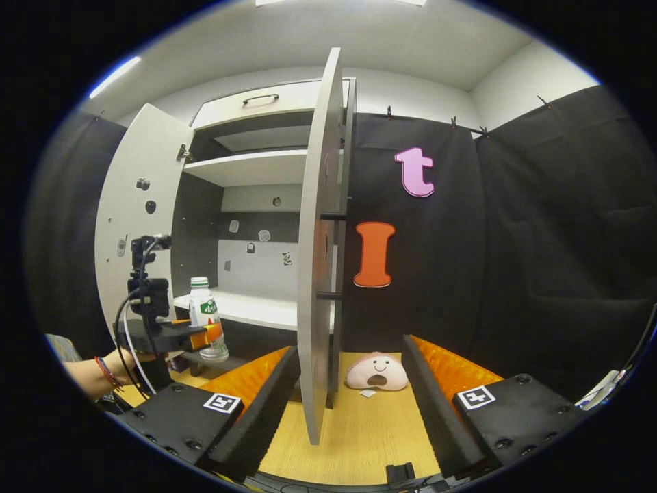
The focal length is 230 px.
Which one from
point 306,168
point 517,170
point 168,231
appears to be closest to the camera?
point 306,168

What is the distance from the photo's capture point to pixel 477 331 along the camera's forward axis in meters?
0.83

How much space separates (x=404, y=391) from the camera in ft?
1.82

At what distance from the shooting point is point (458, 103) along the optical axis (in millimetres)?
1248

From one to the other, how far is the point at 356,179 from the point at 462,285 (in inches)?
29.27

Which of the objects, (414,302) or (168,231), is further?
(414,302)

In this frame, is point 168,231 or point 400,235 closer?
point 168,231

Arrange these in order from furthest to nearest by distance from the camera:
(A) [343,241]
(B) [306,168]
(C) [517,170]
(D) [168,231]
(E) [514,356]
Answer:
(C) [517,170] > (E) [514,356] > (D) [168,231] > (A) [343,241] > (B) [306,168]

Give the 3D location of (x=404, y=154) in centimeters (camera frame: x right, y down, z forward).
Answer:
(35.1, -50.2, 91.0)

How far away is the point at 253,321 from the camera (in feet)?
1.66

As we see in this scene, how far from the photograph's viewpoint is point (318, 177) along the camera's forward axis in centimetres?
21.5

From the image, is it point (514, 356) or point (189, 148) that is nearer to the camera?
point (189, 148)

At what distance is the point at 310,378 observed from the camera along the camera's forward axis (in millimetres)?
219

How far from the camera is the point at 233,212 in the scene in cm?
82.6

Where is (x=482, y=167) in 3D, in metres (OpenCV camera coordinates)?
(0.830, -0.503, 0.897)

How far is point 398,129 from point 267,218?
0.82 meters

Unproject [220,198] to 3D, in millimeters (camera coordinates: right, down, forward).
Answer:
(-455, -228, 810)

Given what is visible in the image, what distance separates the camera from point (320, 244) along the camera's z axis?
0.27 m

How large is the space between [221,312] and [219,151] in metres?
0.66

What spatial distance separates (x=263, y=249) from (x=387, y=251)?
0.51 meters

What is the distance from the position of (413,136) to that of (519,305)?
1057 mm

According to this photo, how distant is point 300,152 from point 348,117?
15.8 centimetres

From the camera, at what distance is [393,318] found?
89.6 centimetres
